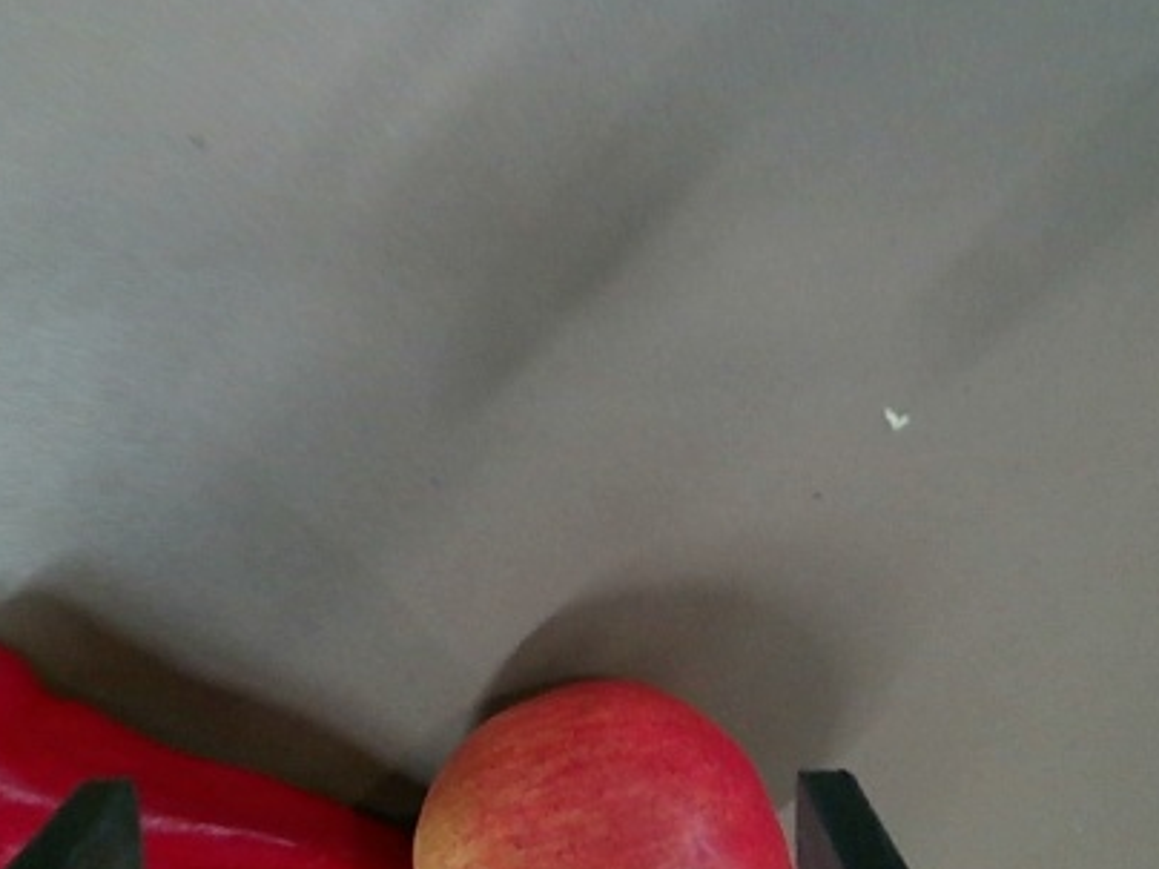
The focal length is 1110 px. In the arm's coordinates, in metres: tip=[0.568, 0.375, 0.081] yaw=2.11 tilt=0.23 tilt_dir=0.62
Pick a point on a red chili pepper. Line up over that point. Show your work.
Red chili pepper: pixel (225, 850)
Where the gripper would land: (481, 540)
Error right in the picture ≈ -0.055 m
Error up in the picture ≈ -0.058 m
Picture right, in the arm's axes = (cos(yaw), sin(yaw)) = (cos(2.11), sin(2.11)) = (-0.513, 0.858)
Picture up, in the arm's axes = (-sin(yaw), cos(yaw)) = (-0.858, -0.513)
Move = error right * picture right + error up * picture up = -0.055 * (-0.513, 0.858) + (-0.058) * (-0.858, -0.513) = (0.078, -0.017) m
New position = tip + move = (0.568, 0.375) + (0.078, -0.017) = (0.646, 0.358) m
Distance to move = sqrt(0.078^2 + (-0.017)^2) = 0.080 m
Lined up already (within 0.02 m)? 0.080 >= 0.02, so no
